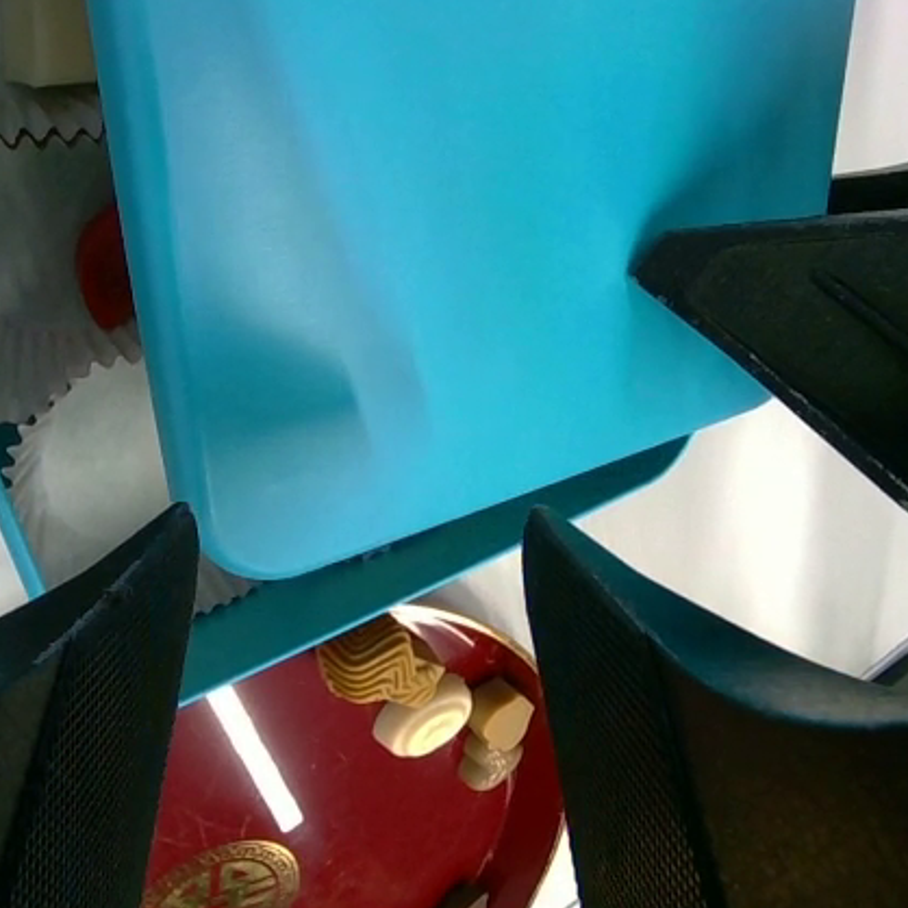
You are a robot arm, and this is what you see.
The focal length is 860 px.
Does the red plate at <387, 833> lie closer than 60 centimeters to the tips of the claw? Return JSON.

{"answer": true}

